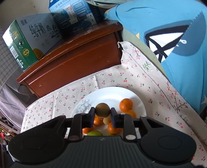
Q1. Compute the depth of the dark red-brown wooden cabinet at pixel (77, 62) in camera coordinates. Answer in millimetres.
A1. ~339 mm

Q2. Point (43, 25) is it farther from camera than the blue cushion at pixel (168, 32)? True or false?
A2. true

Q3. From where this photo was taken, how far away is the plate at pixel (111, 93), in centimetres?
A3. ~28.0 cm

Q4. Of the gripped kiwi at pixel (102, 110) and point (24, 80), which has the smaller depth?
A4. the gripped kiwi at pixel (102, 110)

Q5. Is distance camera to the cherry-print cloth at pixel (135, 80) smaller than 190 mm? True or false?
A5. false

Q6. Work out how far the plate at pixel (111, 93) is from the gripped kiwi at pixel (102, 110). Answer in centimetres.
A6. ~14.6 cm

